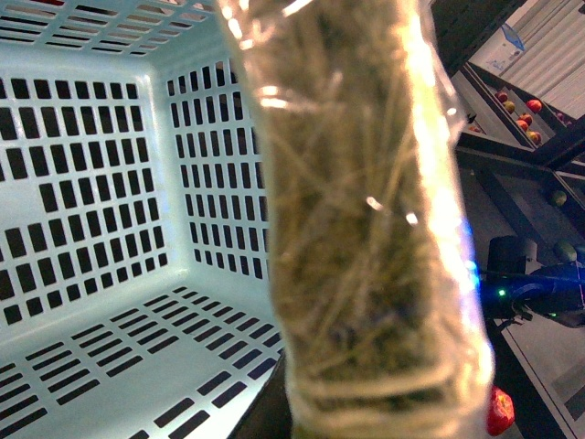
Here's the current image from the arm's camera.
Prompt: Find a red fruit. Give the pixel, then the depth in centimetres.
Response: (500, 412), 62 cm

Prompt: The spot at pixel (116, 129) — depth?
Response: ~29 cm

